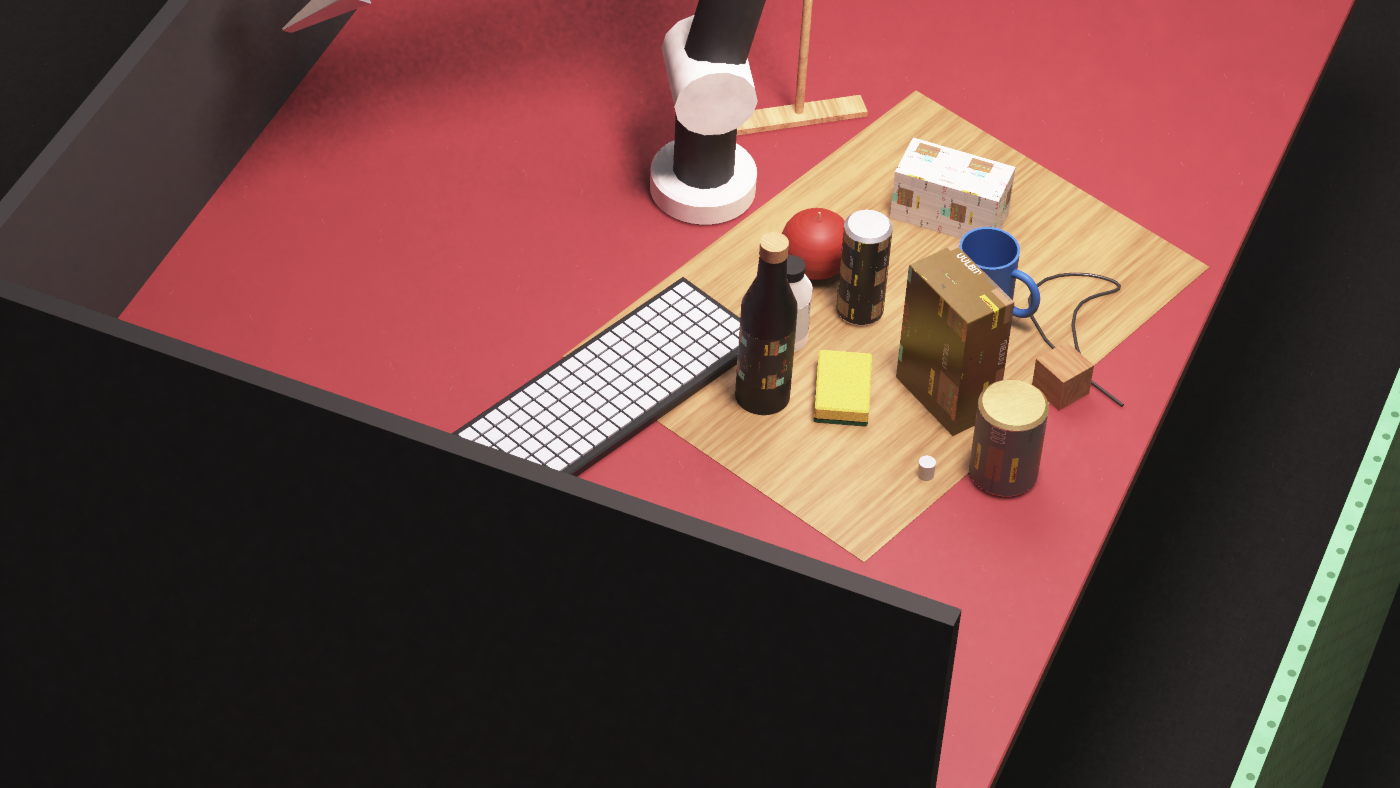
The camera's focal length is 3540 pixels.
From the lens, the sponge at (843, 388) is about 3.82 m away.
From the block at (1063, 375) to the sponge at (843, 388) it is 0.24 m.
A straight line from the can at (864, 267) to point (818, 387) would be 0.14 m long.
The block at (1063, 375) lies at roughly 3.82 m from the camera.
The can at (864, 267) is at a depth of 3.85 m.
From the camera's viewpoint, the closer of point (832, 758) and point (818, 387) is point (832, 758).
